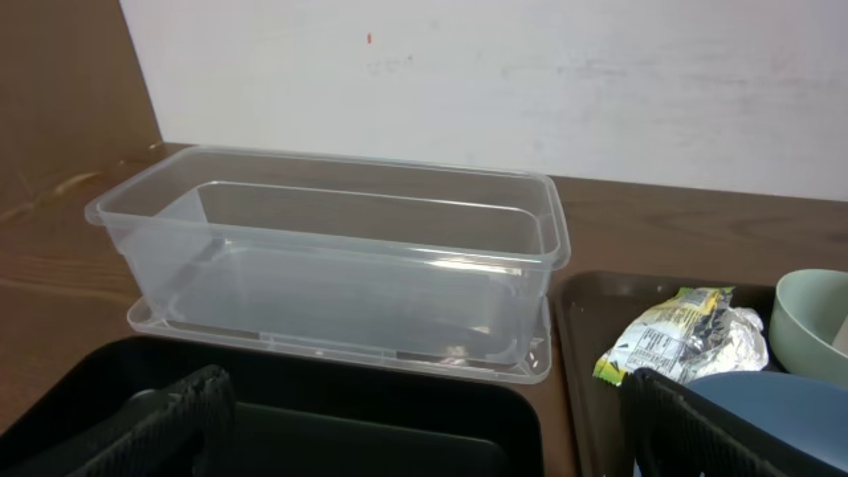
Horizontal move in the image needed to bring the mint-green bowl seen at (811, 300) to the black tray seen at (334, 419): left.
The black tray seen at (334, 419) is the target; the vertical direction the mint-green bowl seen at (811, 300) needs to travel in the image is down.
